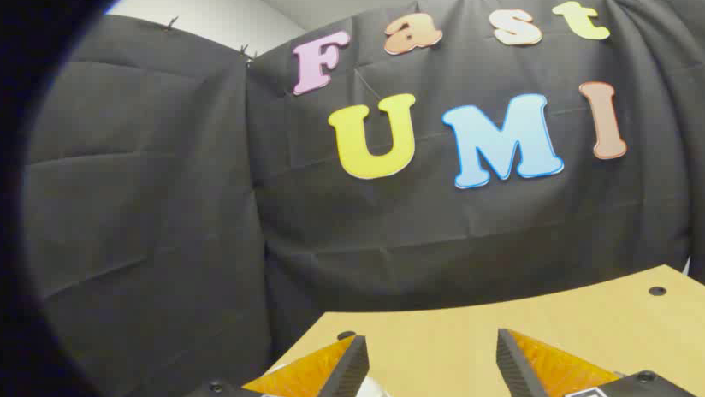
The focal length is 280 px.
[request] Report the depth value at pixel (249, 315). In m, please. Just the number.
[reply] 1.339
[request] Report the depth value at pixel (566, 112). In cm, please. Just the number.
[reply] 83.0
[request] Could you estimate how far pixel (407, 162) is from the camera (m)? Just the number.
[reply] 1.103
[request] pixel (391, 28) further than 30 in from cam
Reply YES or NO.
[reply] YES
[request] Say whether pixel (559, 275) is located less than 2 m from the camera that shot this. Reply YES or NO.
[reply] YES
